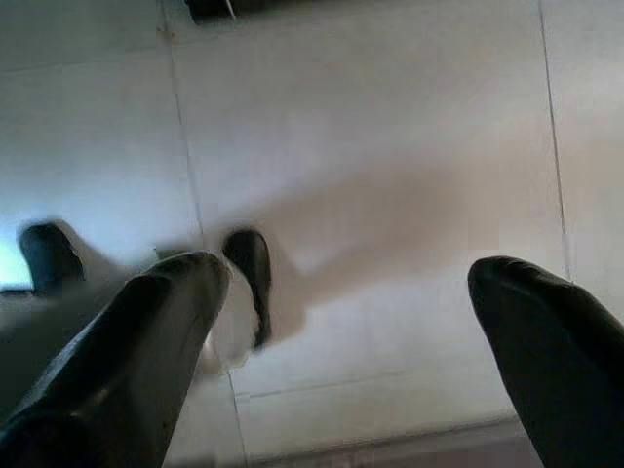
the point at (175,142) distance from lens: 604 mm.
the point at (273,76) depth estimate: 591 mm.
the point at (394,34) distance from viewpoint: 585 mm.
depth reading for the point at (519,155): 613 mm.
